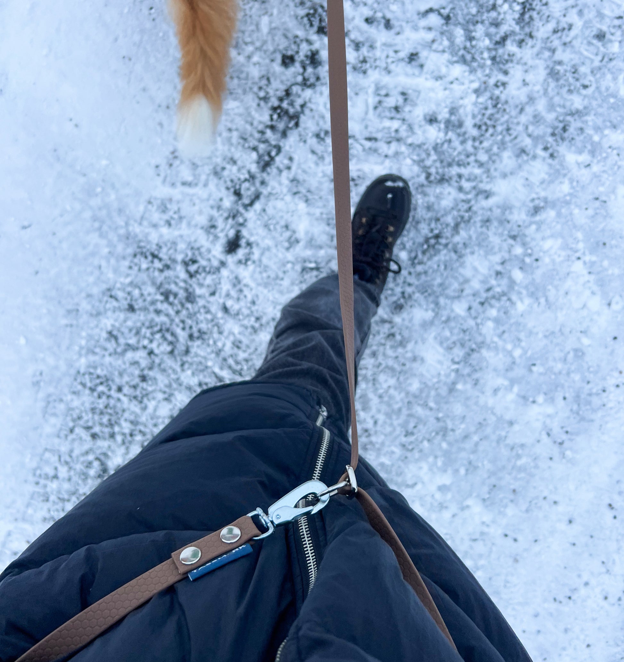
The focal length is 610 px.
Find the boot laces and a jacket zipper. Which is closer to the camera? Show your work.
Boot laces: at (376, 242), depth: about 112.8 cm
Jacket zipper: at (304, 519), depth: about 65.4 cm
Comparison: 65.4 < 112.8
Answer: jacket zipper
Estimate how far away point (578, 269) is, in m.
1.103
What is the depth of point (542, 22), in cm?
110.7
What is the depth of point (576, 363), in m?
1.106
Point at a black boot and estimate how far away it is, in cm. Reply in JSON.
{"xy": [379, 228], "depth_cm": 112.5}
